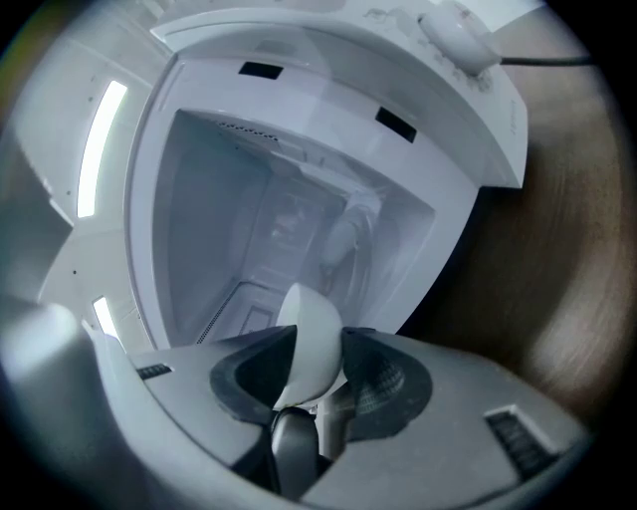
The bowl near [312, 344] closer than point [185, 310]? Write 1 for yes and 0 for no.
1
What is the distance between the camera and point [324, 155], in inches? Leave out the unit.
3.1
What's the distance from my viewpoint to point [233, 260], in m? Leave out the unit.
0.285
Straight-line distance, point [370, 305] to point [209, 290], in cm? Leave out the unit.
23.4
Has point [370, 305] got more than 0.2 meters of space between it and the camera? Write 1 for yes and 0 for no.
0
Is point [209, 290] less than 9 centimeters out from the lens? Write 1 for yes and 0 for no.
0
